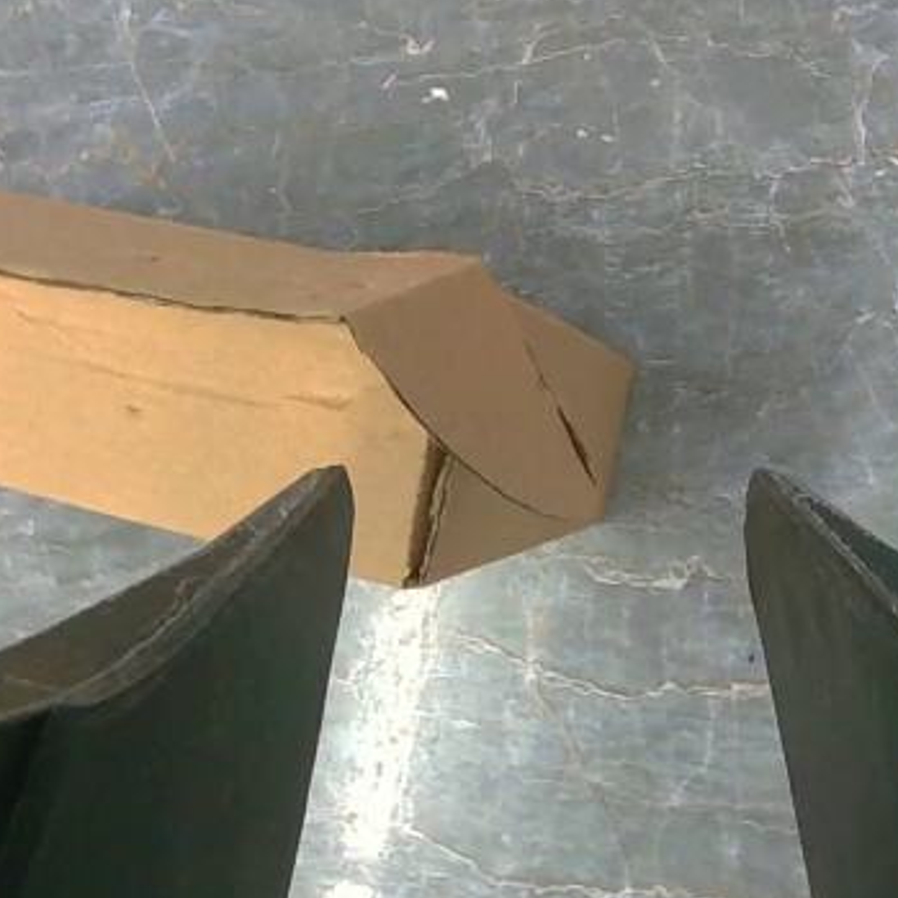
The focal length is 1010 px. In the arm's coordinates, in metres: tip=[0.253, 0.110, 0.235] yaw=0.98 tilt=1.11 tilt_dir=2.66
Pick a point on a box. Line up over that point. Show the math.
Box: at (137, 369)
Going straight down, the gripper lands at: (687, 548)
Gap right in the picture ≈ -0.095 m
Gap up in the picture ≈ 0.031 m
Picture right, in the arm's axes = (cos(yaw), sin(yaw)) = (cos(0.98), sin(0.98)) = (0.557, 0.830)
Picture up, in the arm's axes = (-sin(yaw), cos(yaw)) = (-0.830, 0.557)
Move = gap right · picture right + gap up · picture up = -0.095 · (0.557, 0.830) + 0.031 · (-0.830, 0.557) = (-0.079, -0.062) m
New position = tip + move = (0.253, 0.110) + (-0.079, -0.062) = (0.174, 0.048) m
Length of the move = √((-0.079)² + (-0.062)²) = 0.100 m
Lined up already (within 0.02 m)? 0.100 ≥ 0.02, so no
